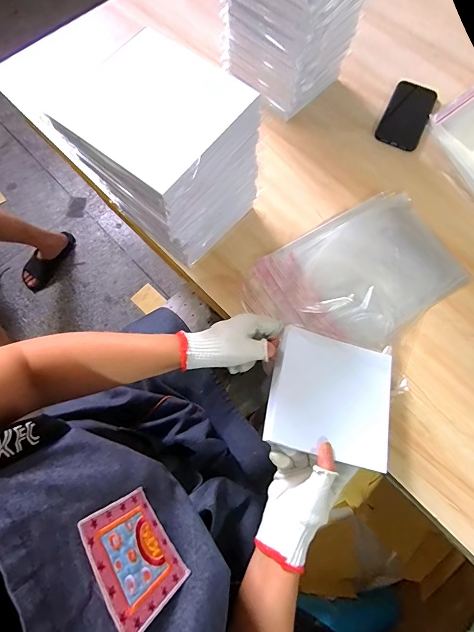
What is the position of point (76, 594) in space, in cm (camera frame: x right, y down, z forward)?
(-9.9, 17.2, 21.6)

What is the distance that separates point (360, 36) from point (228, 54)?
0.274 metres

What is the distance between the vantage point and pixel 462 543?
17.50 inches

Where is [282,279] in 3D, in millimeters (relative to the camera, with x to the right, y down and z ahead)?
(70, -57, 531)

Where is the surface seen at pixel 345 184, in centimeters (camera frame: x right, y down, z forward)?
(18.6, -22.7, 58.7)

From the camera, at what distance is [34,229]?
1.190 meters

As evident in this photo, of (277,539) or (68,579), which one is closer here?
(68,579)

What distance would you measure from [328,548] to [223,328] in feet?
2.938

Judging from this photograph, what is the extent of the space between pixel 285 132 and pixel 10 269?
126.9 cm

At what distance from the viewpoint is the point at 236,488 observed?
1.537ft

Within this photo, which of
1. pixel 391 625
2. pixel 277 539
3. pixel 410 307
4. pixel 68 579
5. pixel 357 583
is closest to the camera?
pixel 68 579

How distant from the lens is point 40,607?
7.62 inches

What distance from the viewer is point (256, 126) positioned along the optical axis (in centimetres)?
37.2

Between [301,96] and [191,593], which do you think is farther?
[301,96]

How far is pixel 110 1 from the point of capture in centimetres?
70.8

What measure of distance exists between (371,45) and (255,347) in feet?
2.189

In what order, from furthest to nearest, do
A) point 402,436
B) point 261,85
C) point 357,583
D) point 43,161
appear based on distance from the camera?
1. point 43,161
2. point 357,583
3. point 261,85
4. point 402,436

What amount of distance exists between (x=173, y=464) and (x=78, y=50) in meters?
0.814

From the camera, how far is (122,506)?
282mm

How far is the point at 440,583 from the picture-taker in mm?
783

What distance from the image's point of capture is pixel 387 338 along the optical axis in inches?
19.84

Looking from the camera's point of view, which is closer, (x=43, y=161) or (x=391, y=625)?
(x=391, y=625)

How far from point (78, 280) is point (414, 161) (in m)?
1.242
